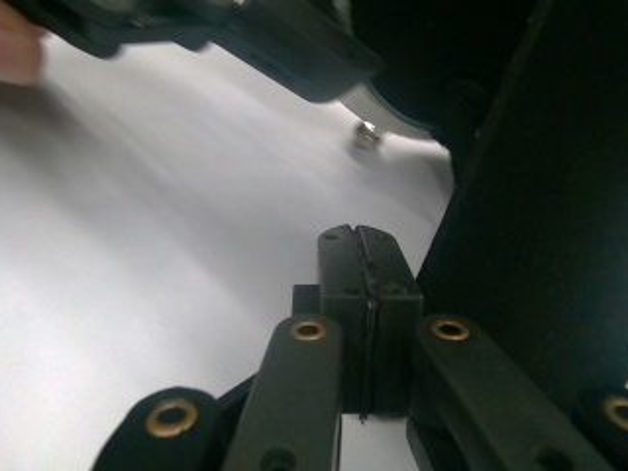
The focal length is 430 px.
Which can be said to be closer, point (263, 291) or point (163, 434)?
point (163, 434)

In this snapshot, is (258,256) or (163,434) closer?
(163,434)

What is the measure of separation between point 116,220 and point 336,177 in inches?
3.11

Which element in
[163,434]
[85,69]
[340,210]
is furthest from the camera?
[85,69]

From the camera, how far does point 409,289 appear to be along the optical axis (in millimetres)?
76

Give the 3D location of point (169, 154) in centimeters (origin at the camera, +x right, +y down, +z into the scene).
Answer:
(-5.5, -3.1, 16.2)

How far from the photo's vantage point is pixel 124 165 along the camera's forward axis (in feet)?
0.512

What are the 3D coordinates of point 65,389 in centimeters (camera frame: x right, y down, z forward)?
(-6.4, 4.0, 11.0)

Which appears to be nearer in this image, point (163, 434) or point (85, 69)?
point (163, 434)

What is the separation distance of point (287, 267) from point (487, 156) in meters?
0.076

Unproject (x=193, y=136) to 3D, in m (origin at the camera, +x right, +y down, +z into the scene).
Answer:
(-0.048, -0.039, 0.168)

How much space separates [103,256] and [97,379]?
39 millimetres

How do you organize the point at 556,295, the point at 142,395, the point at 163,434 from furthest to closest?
the point at 142,395, the point at 556,295, the point at 163,434

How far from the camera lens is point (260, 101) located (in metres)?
0.184

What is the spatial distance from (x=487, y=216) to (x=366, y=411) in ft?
0.142

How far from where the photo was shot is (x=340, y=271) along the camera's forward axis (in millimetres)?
84

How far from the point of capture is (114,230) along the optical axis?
0.139 m

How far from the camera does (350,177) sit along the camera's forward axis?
164mm

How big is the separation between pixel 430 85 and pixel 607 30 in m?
0.048

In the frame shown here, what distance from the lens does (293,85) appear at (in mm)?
111

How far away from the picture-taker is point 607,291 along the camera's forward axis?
0.254 feet

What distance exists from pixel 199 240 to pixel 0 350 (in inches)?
2.39

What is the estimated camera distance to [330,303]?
0.076 metres
